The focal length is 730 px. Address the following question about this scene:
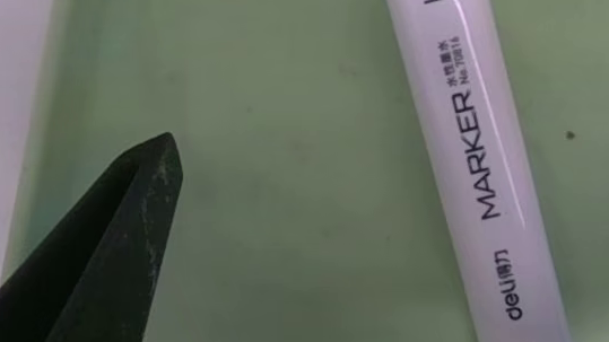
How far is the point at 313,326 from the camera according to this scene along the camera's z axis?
0.138 metres

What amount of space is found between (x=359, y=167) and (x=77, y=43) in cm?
5.5

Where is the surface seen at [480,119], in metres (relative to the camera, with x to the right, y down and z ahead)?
(0.028, -0.008, 0.114)

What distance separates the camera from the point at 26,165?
0.467 feet

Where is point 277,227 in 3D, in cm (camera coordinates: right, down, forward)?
(-0.5, 1.0, 13.6)

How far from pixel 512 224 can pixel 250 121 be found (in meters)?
0.050

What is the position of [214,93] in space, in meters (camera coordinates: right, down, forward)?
(-0.016, -0.014, 0.134)

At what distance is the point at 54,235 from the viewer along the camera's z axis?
97mm

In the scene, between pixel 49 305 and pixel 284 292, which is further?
pixel 284 292

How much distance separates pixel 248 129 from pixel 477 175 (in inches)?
1.67

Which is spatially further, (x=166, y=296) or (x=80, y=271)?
(x=166, y=296)

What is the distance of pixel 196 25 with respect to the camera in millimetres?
132

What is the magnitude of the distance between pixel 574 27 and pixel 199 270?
0.081 metres

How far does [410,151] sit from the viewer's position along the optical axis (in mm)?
130

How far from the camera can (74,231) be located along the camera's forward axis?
9.8 cm

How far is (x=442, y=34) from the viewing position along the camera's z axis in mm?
112

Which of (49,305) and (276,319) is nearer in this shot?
(49,305)

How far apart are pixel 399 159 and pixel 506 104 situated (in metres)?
0.024

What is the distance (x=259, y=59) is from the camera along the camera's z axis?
13.1 cm

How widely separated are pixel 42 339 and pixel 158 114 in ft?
0.193

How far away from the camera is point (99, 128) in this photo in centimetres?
13.7
